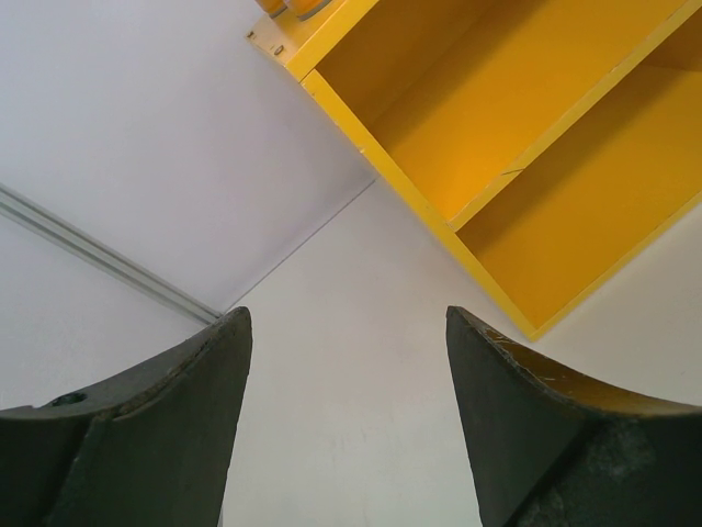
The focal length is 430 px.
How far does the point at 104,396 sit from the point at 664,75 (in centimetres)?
62.6

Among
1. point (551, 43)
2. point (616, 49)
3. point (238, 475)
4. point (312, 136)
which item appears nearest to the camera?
point (616, 49)

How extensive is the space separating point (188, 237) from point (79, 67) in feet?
1.061

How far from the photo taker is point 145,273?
2.770 ft

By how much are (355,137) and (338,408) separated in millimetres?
389

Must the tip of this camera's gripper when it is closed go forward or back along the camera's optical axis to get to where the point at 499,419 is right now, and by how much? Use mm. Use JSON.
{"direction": "back", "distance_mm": 53}

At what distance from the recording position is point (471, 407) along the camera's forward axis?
12.0 centimetres

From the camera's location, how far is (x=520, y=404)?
85 mm

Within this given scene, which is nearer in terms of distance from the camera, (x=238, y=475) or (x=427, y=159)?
(x=427, y=159)

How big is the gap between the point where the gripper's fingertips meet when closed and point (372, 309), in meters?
0.467

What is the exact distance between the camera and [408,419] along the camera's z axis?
471 millimetres

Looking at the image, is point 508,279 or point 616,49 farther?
point 508,279

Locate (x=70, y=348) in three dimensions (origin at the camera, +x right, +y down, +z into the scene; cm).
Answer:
(-42.7, 12.7, 63.6)

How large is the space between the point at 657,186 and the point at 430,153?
23.9 cm

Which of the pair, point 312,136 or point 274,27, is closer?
point 274,27

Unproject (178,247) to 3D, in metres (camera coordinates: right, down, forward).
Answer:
(-0.344, -0.033, 0.831)

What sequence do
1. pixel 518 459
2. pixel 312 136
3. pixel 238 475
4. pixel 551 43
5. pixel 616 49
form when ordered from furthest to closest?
pixel 312 136, pixel 238 475, pixel 551 43, pixel 616 49, pixel 518 459

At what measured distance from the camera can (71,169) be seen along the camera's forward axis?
706mm

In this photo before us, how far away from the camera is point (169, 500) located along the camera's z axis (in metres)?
0.082

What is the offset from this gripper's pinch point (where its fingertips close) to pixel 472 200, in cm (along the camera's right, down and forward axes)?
(8.9, -6.6, 16.5)

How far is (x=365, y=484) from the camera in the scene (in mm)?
460

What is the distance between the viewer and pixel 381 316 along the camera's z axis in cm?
59.4

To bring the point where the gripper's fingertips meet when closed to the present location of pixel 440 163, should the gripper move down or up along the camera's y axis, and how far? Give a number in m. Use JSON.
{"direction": "up", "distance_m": 0.105}

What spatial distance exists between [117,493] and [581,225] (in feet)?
1.587

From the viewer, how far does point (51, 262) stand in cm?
71.1

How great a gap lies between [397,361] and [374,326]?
7.6 cm

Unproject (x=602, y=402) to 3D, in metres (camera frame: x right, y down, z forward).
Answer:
(0.040, 0.022, 0.068)
